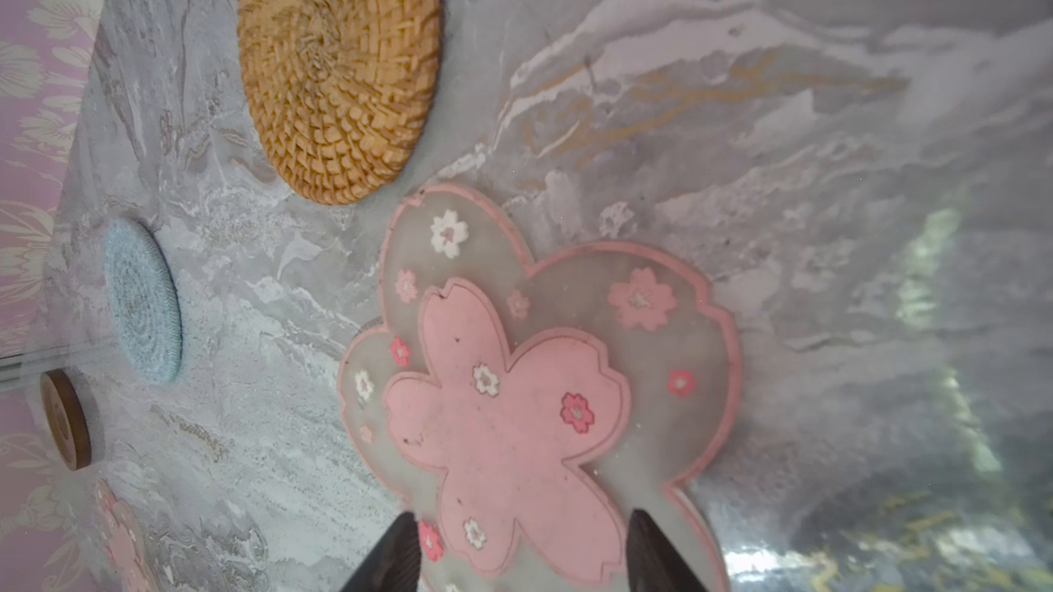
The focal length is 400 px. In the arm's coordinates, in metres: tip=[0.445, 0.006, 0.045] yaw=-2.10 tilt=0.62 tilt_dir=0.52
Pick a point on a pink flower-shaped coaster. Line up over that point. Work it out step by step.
Pink flower-shaped coaster: at (542, 388)
Where the gripper would land: (567, 471)
Error right in the image ≈ -0.009 m
Error up in the image ≈ 0.023 m
Image right, in the arm's axes = (cos(yaw), sin(yaw)) = (cos(-2.10), sin(-2.10)) = (-0.505, -0.863)
Image up, in the arm's axes = (-sin(yaw), cos(yaw)) = (0.863, -0.505)
Move = error right * image right + error up * image up = -0.009 * (-0.505, -0.863) + 0.023 * (0.863, -0.505) = (0.024, -0.004) m
Goal = tip + move = (0.445, 0.006) + (0.024, -0.004) = (0.469, 0.002) m
Length of the move = sqrt(0.024^2 + (-0.004)^2) = 0.024 m
Lined up to begin with (within 0.02 m)? 0.024 >= 0.02, so no
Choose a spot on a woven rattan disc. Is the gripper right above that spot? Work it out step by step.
Woven rattan disc: at (341, 23)
Where the gripper would land: (567, 471)
Error right in the image ≈ -0.081 m
Error up in the image ≈ 0.130 m
Image right, in the arm's axes = (cos(yaw), sin(yaw)) = (cos(-2.10), sin(-2.10)) = (-0.505, -0.863)
Image up, in the arm's axes = (-sin(yaw), cos(yaw)) = (0.863, -0.505)
Move = error right * image right + error up * image up = -0.081 * (-0.505, -0.863) + 0.130 * (0.863, -0.505) = (0.153, 0.004) m
Goal = tip + move = (0.445, 0.006) + (0.153, 0.004) = (0.598, 0.010) m
Length of the move = sqrt(0.153^2 + 0.004^2) = 0.153 m
Lined up (within 0.02 m)? 0.153 >= 0.02, so no
